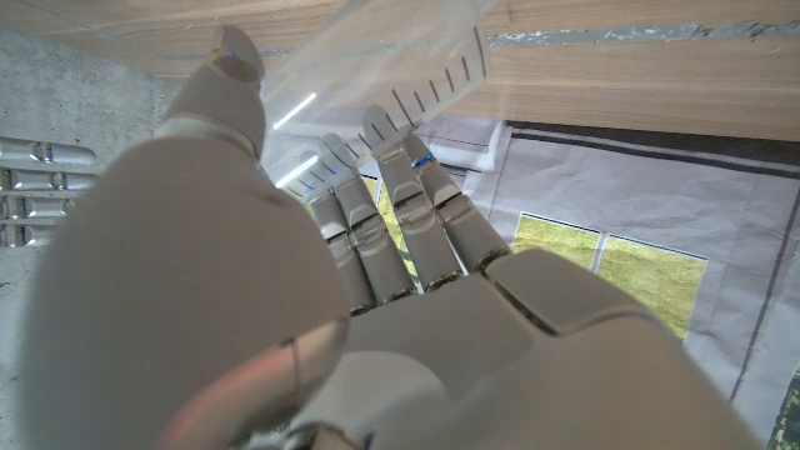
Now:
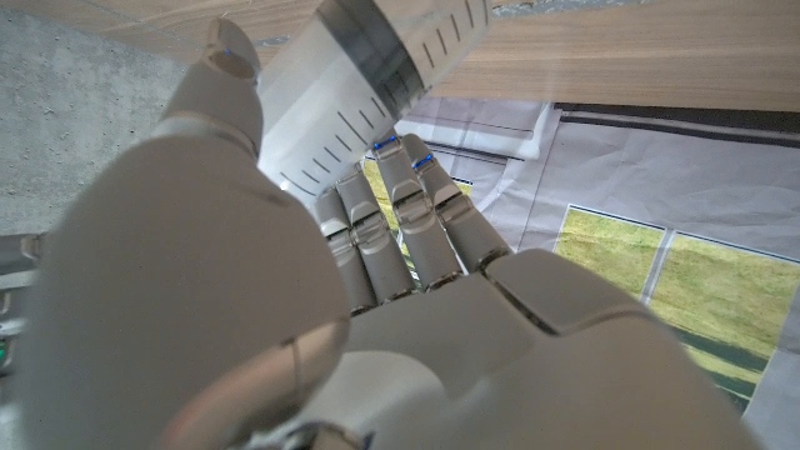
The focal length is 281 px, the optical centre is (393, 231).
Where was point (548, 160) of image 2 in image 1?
[502, 172]
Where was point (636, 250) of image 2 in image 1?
[578, 252]
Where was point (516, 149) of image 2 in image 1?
[474, 162]
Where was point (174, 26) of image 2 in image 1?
[131, 35]
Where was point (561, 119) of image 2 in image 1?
[512, 135]
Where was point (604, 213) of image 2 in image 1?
[551, 219]
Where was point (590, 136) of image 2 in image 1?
[537, 151]
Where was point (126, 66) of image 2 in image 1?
[72, 71]
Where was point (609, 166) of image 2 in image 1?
[553, 178]
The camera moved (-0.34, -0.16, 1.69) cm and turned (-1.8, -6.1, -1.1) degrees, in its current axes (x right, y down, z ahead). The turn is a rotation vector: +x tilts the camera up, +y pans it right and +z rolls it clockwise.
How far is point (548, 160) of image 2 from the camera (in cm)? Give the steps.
Same point in image 1: (502, 172)
Lens distortion: small
Corrected for the turn = (502, 172) rotated by (1.8, 6.1, 1.1) degrees = (540, 162)
Disparity in x = 540 - 548 = -8 px, too small to triangulate
Estimated depth ~ 43.0 cm
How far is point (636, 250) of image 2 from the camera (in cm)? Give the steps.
Same point in image 1: (578, 252)
Lens distortion: small
Corrected for the turn = (578, 252) rotated by (1.8, 6.1, 1.1) degrees = (623, 249)
Disparity in x = 623 - 636 = -13 px
Pixels from centre = 623 - 393 = 230 px
Depth = (focal length * move right - pixels from centre * move ahead) / disparity = (281 * (-0.34) - 230 * 1.69) / (-13) = (-95.54 - 388.7) / (-13) = -484.24 / (-13) = 37.2 cm
